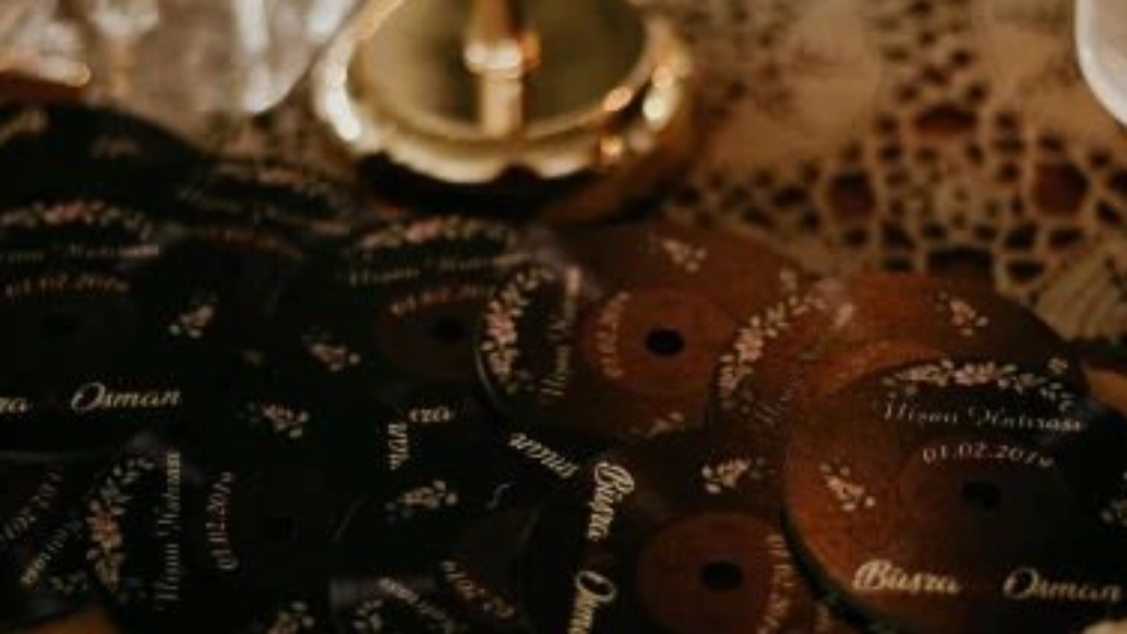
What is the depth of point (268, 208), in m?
0.66
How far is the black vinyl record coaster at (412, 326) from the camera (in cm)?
61.7
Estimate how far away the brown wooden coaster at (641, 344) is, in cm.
60.3
